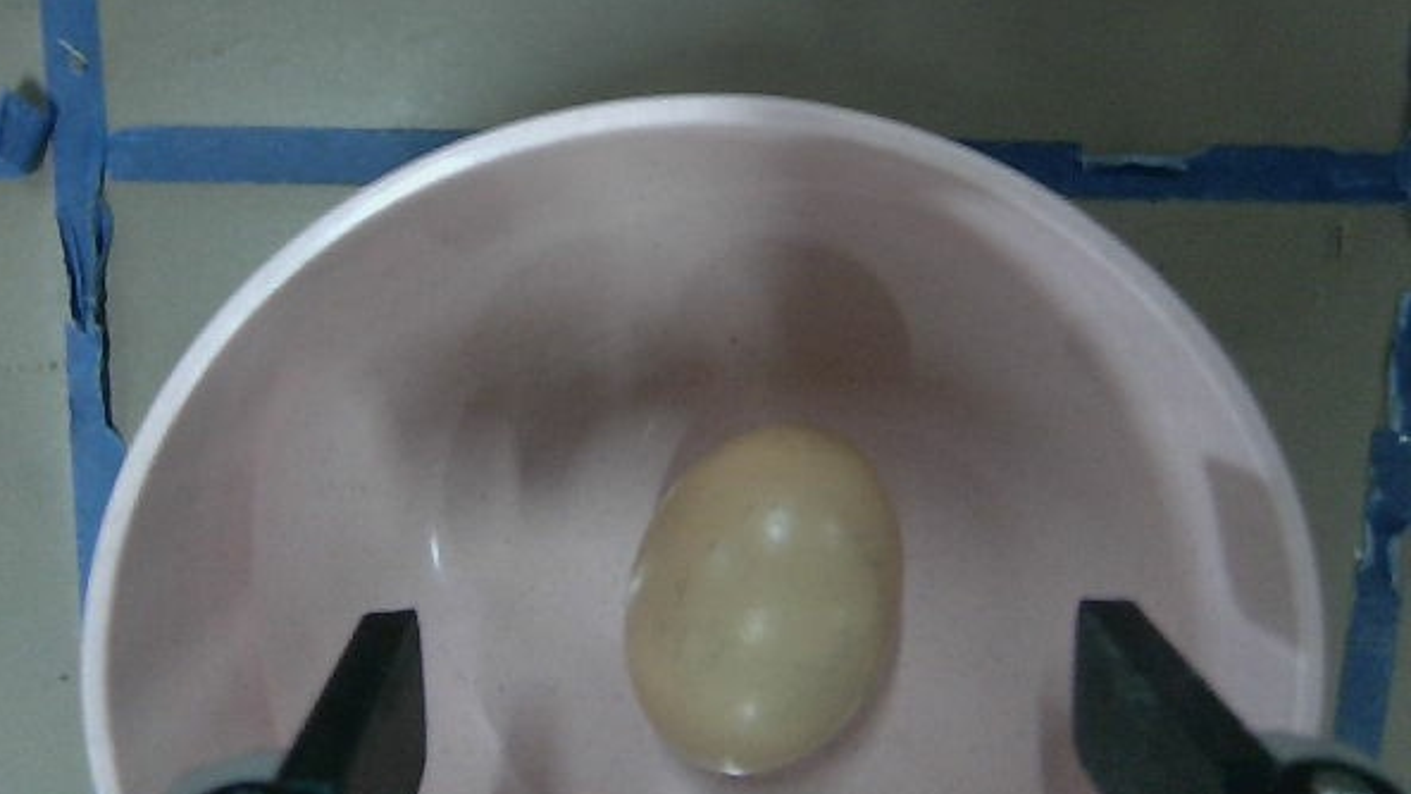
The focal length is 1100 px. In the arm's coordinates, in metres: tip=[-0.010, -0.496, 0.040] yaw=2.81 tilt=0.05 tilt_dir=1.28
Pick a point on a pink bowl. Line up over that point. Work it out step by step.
Pink bowl: at (444, 406)
Spot straight below the gripper: (737, 623)
Gap right in the image ≈ -0.047 m
Gap up in the image ≈ 0.026 m
Image right, in the arm's axes = (cos(yaw), sin(yaw)) = (cos(2.81), sin(2.81)) = (-0.946, 0.326)
Image up, in the arm's axes = (-sin(yaw), cos(yaw)) = (-0.326, -0.946)
Move = gap right · image right + gap up · image up = -0.047 · (-0.946, 0.326) + 0.026 · (-0.326, -0.946) = (0.036, -0.040) m
Target = tip + move = (-0.010, -0.496) + (0.036, -0.040) = (0.026, -0.536) m
Distance to move = √(0.036² + (-0.040)²) = 0.054 m
Lined up before the move (within 0.02 m)? 0.054 ≥ 0.02, so no
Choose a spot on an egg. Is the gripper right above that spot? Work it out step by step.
Egg: at (768, 571)
Spot straight below the gripper: (737, 623)
Gap right in the image ≈ 0.005 m
Gap up in the image ≈ 0.007 m
Image right, in the arm's axes = (cos(yaw), sin(yaw)) = (cos(2.81), sin(2.81)) = (-0.946, 0.326)
Image up, in the arm's axes = (-sin(yaw), cos(yaw)) = (-0.326, -0.946)
Move = gap right · image right + gap up · image up = 0.005 · (-0.946, 0.326) + 0.007 · (-0.326, -0.946) = (-0.007, -0.005) m
Target = tip + move = (-0.010, -0.496) + (-0.007, -0.005) = (-0.017, -0.501) m
Distance to move = √((-0.007)² + (-0.005)²) = 0.009 m
Lined up (within 0.02 m)? 0.009 < 0.02, so yes
